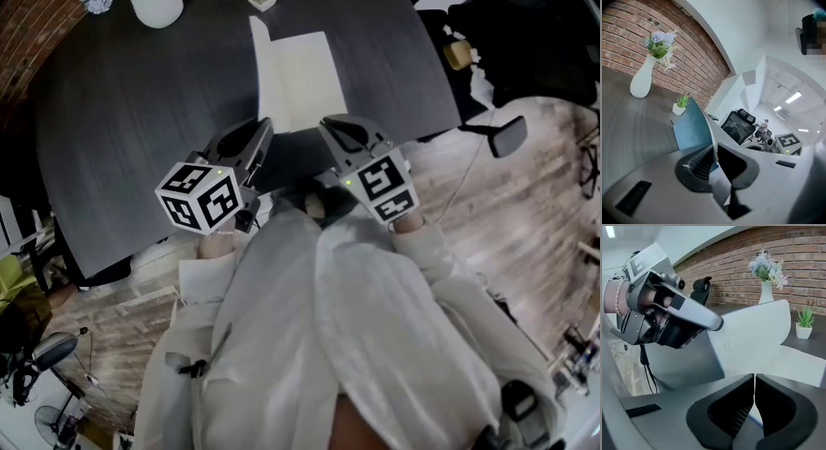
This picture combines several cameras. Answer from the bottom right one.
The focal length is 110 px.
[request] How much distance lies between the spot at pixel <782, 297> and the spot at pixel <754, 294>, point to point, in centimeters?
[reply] 26.0
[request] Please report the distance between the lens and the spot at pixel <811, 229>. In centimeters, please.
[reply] 25.7
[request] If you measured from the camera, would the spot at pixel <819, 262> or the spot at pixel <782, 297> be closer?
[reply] spot at pixel <819, 262>
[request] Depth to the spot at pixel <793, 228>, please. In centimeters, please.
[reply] 34.3
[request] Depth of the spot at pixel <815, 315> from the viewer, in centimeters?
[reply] 46.0
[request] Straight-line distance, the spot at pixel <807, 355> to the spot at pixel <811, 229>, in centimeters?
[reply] 79.4
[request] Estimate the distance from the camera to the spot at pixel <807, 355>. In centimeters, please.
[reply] 21.1
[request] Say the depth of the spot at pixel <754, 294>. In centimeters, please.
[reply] 81.5
